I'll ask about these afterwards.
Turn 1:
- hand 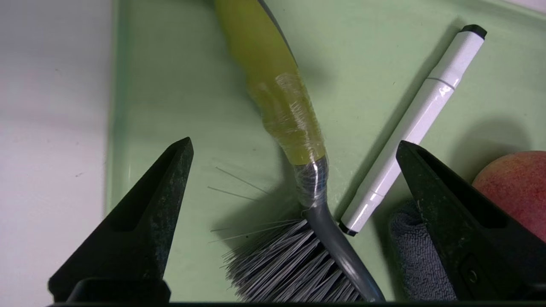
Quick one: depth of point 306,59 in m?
0.167 metres
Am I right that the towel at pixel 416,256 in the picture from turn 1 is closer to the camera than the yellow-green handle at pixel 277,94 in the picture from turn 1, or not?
no
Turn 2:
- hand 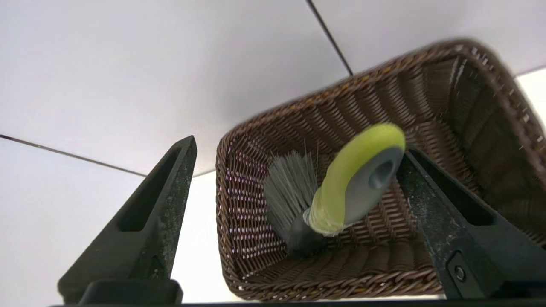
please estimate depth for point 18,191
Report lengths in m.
0.355 metres
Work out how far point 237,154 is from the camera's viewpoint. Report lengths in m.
0.361 metres
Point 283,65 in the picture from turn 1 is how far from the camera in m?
0.138 metres
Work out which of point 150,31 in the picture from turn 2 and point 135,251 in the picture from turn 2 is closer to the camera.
point 135,251 in the picture from turn 2
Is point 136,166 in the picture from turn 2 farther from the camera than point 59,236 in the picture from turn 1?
yes
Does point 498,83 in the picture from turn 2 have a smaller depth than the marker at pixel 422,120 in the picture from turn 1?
no
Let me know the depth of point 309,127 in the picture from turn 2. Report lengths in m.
0.335 metres
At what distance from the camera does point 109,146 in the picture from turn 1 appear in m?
0.165 metres
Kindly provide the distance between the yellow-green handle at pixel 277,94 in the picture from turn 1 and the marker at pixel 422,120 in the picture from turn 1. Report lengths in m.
0.100 metres
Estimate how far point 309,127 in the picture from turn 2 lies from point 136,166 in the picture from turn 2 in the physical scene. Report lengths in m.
0.316 metres
